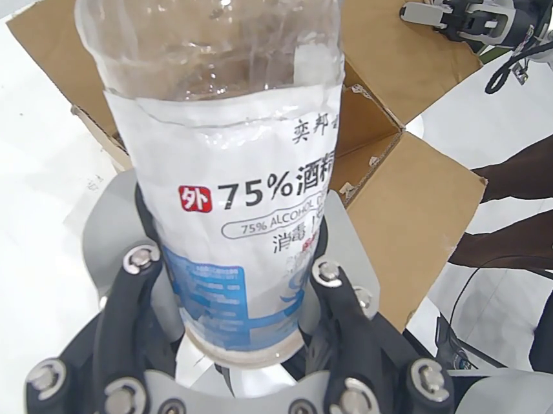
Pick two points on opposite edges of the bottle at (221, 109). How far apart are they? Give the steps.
Real size ≈ 5.5 cm
Endpoints: (110, 107), (338, 112)
Apparent size = sqrt((338 - 110)^2 + (112 - 107)^2) = 228 px
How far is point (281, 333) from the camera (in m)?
0.11
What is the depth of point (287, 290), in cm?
10.1
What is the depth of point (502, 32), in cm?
33.4
